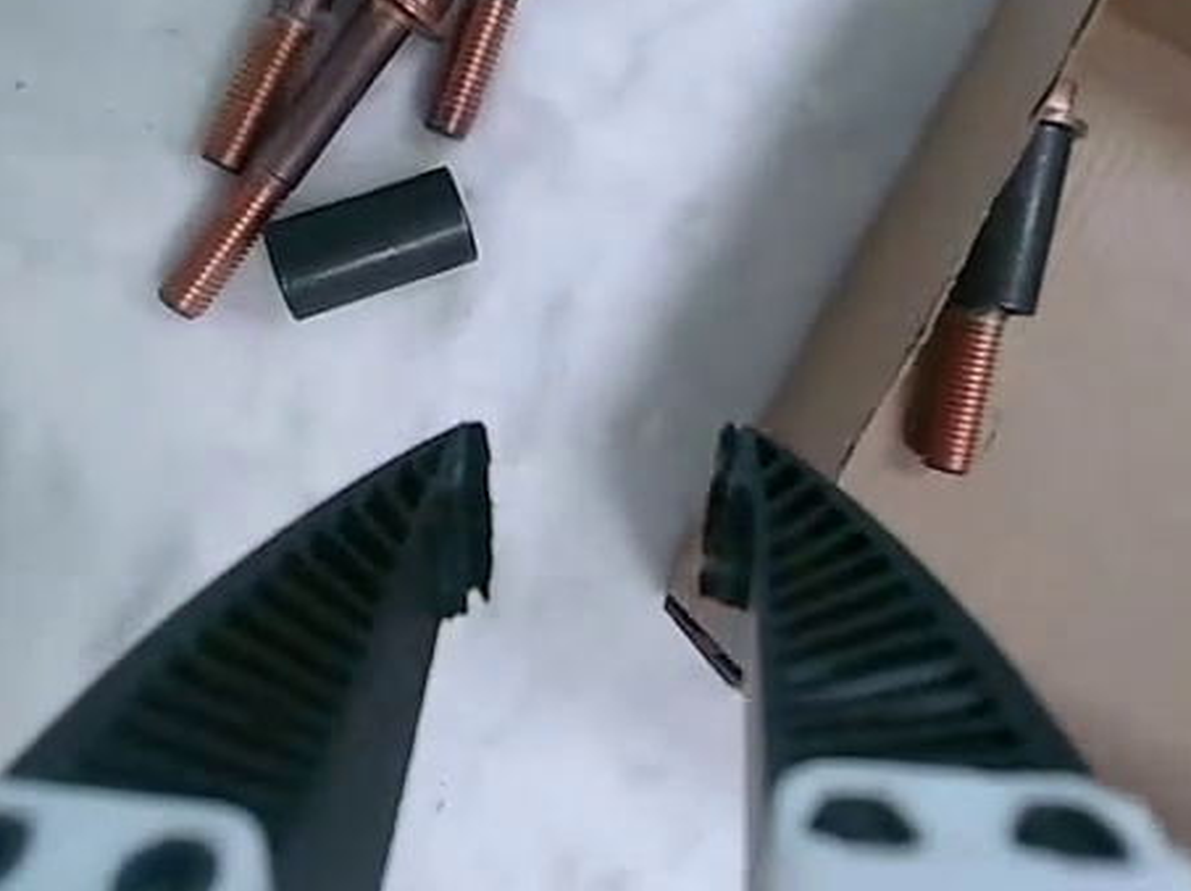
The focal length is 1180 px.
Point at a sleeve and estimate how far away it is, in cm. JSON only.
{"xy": [374, 243], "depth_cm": 20.8}
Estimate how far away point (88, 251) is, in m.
0.214
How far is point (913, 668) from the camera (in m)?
0.093
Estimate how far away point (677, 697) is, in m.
0.227
